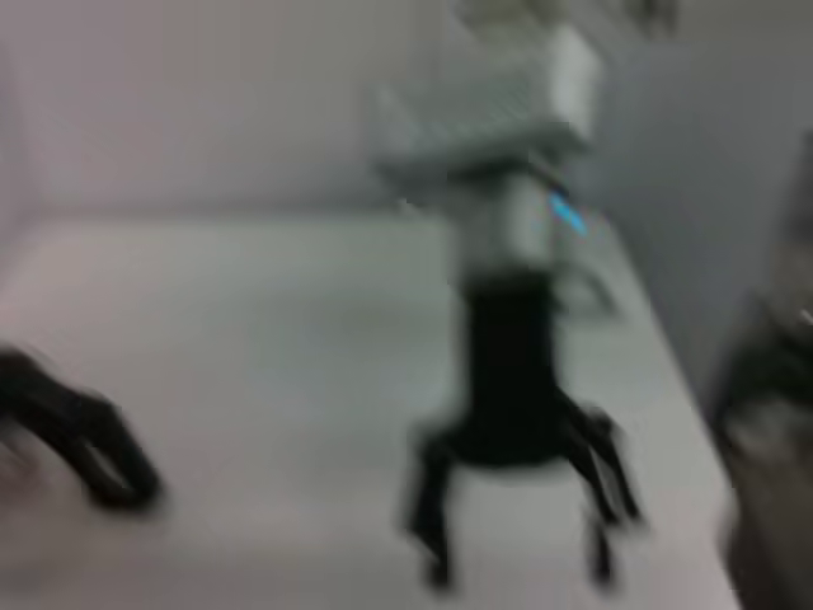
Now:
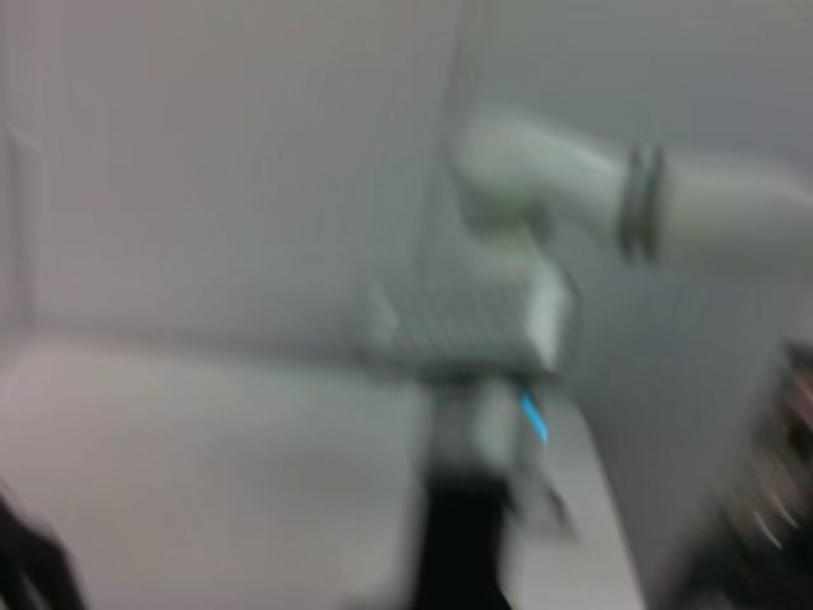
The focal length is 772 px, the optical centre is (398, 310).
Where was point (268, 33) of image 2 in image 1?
out of view
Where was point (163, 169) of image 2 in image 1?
[214, 102]
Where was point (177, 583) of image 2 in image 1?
[298, 483]
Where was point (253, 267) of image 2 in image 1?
[316, 186]
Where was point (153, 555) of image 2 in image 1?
[272, 462]
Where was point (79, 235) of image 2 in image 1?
[148, 181]
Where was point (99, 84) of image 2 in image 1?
[140, 27]
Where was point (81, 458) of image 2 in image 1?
[191, 385]
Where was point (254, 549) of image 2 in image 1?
[363, 446]
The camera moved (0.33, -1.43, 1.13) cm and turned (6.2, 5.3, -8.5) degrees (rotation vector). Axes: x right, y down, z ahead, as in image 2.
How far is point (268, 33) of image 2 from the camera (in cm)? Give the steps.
Same point in image 1: out of view, so can't triangulate
Depth ≈ 67.2 cm
